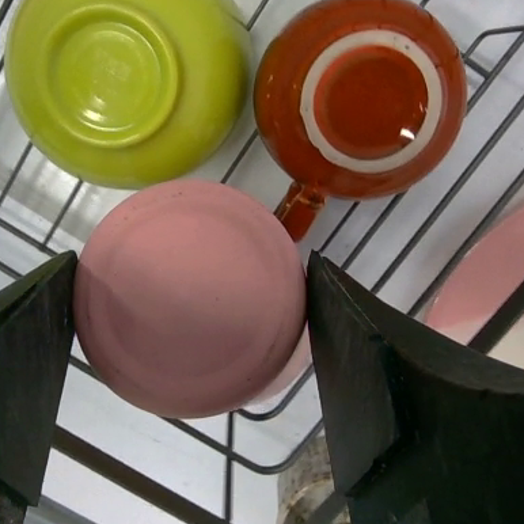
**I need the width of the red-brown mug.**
roughly 7.9cm

